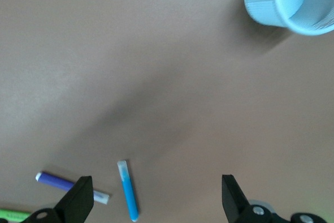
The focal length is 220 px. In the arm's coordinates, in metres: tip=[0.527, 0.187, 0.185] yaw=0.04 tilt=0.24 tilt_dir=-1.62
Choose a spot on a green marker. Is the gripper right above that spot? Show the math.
Green marker: pixel (6, 213)
Going straight down, the gripper lands at: (166, 95)
Error right in the image ≈ -0.312 m
Error up in the image ≈ -0.235 m
Image right, in the arm's axes = (cos(yaw), sin(yaw)) = (cos(0.04), sin(0.04)) = (0.999, 0.040)
Image up, in the arm's axes = (-sin(yaw), cos(yaw)) = (-0.040, 0.999)
Move = error right × image right + error up × image up = -0.312 × (0.999, 0.040) + (-0.235) × (-0.040, 0.999) = (-0.302, -0.247) m
New position = tip + move = (0.527, 0.187) + (-0.302, -0.247) = (0.225, -0.060) m
Distance to move = √((-0.302)² + (-0.247)²) = 0.390 m
Lined up (within 0.02 m)? 0.390 ≥ 0.02, so no
